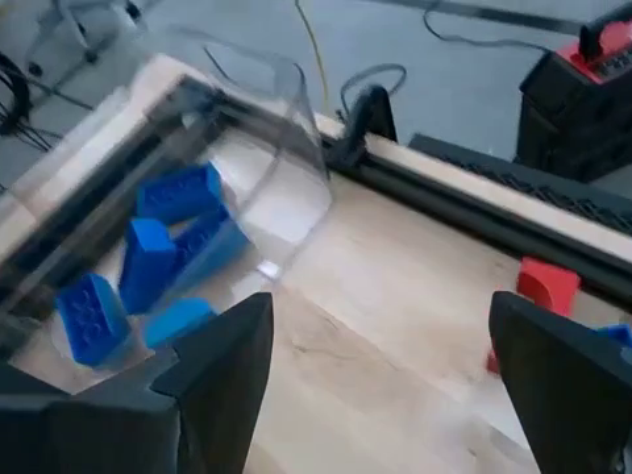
How far is point (398, 88) away from point (156, 261)?
(A) 1.46 m (B) 0.43 m (C) 2.71 m (D) 0.79 m
Answer:
(A) 1.46 m
I'd like to know how much farther point (398, 88) is than point (30, 178) from where the camera is.
(A) 0.41 m (B) 0.67 m (C) 1.10 m (D) 0.25 m
Answer:
(C) 1.10 m
Point (486, 84) — depth?
(A) 0.89 m (B) 1.45 m
Answer:
(B) 1.45 m
From the camera's point of view, how much farther is point (507, 55) than point (612, 159)?
(A) 0.40 m (B) 0.09 m (C) 0.19 m
Answer:
(A) 0.40 m
How far is point (156, 261) from me, looking through this camera?
(A) 0.51 m (B) 0.29 m
Answer:
(B) 0.29 m
